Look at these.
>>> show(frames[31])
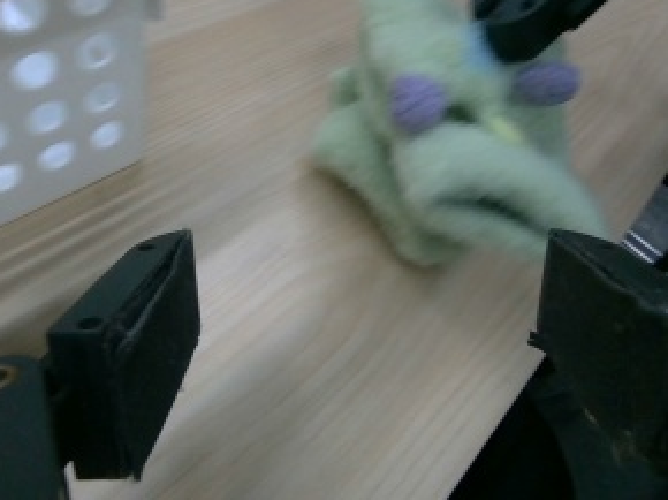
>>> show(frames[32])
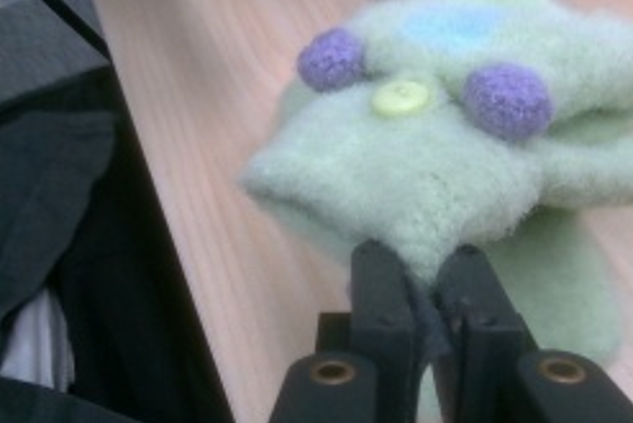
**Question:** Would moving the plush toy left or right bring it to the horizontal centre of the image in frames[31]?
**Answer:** left

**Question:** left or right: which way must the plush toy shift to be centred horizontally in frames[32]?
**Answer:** left

